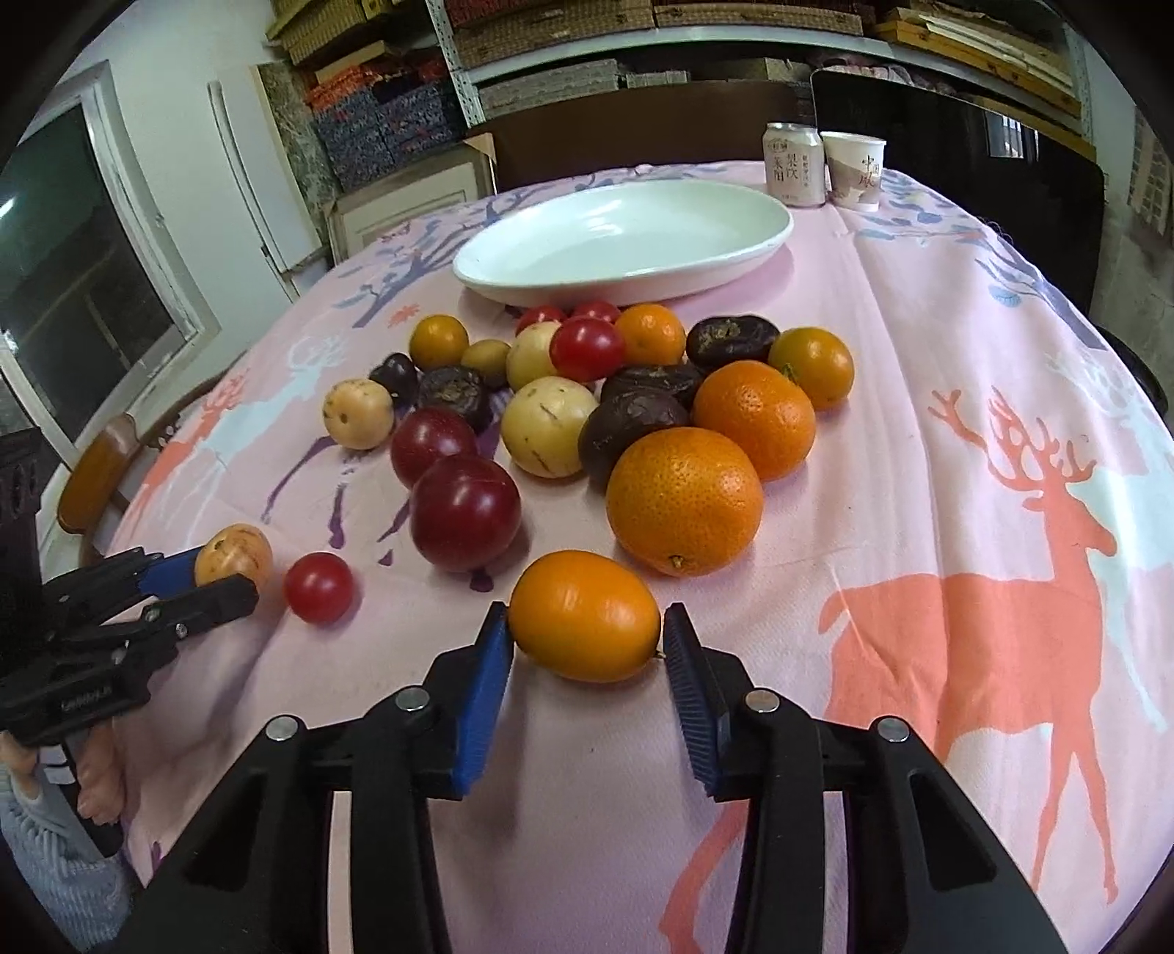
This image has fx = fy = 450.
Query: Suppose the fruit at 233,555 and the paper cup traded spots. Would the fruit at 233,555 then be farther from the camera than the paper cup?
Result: Yes
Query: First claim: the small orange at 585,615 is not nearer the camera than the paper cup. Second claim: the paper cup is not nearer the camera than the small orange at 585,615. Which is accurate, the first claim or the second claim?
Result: The second claim
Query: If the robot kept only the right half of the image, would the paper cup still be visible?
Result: Yes
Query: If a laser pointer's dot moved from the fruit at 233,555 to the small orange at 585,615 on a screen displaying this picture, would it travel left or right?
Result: Right
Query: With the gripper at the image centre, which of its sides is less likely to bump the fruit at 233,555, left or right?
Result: Right
